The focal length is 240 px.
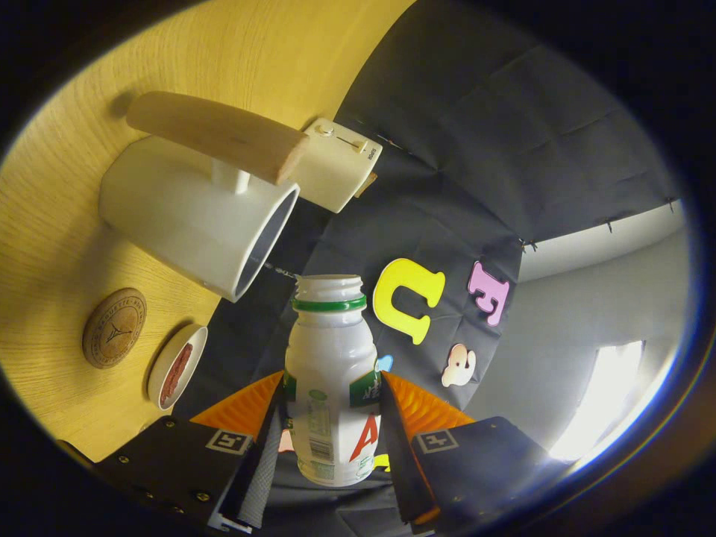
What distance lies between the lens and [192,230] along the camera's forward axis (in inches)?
2.84

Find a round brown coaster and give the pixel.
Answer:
(113, 328)

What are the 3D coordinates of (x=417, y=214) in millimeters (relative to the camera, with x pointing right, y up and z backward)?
(216, 223, -846)

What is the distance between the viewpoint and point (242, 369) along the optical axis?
62.8 centimetres

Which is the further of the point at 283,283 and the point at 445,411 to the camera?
the point at 283,283

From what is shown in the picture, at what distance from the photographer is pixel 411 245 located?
0.83 m

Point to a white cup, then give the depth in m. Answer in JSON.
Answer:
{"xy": [197, 216], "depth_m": 0.072}

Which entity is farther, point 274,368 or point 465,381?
point 465,381

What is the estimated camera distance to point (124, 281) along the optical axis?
0.11 metres

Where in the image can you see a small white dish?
[176,366]

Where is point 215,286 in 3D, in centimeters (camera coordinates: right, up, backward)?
(-5.4, -0.8, -8.1)

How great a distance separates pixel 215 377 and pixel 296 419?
699 mm

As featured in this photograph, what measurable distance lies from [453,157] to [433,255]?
1.362ft

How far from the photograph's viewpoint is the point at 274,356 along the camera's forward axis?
668 millimetres

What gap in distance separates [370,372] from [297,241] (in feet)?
2.13

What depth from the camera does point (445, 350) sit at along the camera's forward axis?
853mm

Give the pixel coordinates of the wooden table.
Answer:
(39,223)

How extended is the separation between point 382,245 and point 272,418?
74.2cm

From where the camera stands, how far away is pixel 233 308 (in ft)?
2.10

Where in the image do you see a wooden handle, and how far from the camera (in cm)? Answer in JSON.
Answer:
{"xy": [218, 135], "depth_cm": 4.7}

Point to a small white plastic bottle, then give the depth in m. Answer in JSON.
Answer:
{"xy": [331, 373], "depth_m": 0.102}

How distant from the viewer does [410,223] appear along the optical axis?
83.6 centimetres

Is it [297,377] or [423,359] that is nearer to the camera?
[297,377]
